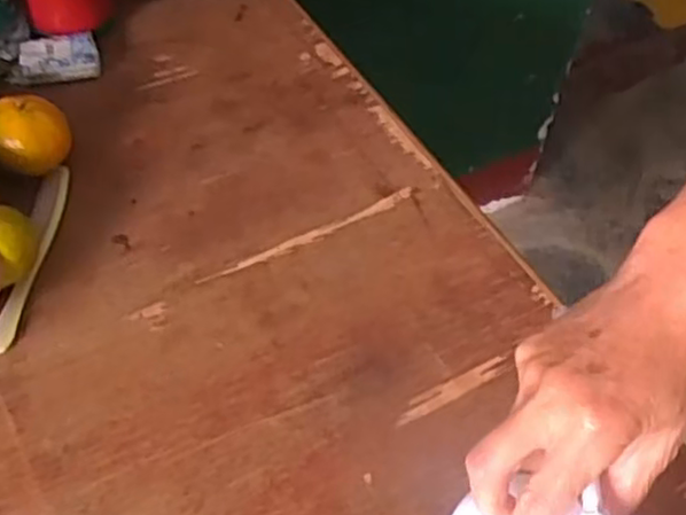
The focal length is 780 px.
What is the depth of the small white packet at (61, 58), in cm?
70.6
